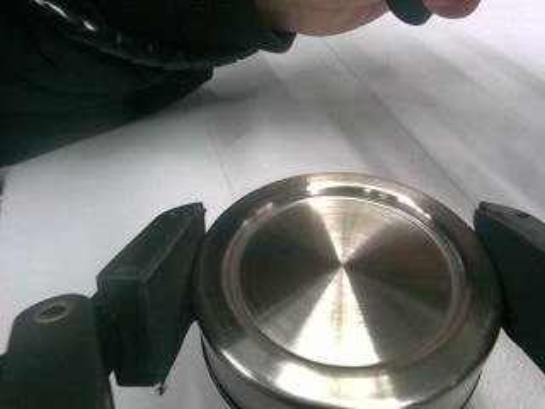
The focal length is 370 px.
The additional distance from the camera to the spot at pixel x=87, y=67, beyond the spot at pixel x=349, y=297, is 0.10 metres.
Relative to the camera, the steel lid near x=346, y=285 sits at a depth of 0.08 metres.
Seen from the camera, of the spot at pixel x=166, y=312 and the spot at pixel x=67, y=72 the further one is the spot at pixel x=67, y=72.
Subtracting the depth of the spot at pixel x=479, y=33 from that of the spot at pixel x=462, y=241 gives -0.15 metres.
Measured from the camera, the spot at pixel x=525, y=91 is 0.19 metres away.
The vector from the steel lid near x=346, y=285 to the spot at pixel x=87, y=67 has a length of 0.16 metres.
